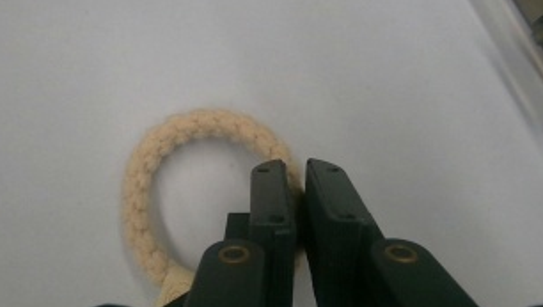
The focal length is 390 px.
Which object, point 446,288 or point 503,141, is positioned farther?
point 503,141

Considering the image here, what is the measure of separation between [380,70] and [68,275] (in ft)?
0.39

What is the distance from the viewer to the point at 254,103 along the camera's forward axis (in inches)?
5.10

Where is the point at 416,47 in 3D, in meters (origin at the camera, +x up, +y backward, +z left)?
(0.037, -0.139, -0.051)

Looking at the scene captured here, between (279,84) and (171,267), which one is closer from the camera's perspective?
(171,267)

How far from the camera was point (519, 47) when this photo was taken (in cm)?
14.1

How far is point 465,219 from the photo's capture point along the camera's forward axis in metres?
0.12

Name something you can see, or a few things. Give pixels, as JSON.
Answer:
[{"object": "cream braided rope ring", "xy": [146, 194]}]

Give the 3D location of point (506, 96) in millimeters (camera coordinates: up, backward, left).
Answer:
(19, -135, -80)

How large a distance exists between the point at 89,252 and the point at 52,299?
1.6cm

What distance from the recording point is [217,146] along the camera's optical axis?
0.404 ft

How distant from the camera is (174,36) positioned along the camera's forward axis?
5.32 inches

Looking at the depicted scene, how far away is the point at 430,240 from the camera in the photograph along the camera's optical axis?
120 millimetres

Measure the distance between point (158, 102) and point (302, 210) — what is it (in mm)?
65

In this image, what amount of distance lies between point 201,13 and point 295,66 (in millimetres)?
39

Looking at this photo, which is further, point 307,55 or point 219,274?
point 307,55

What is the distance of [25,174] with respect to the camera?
11.8 centimetres

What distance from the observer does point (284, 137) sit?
0.13m
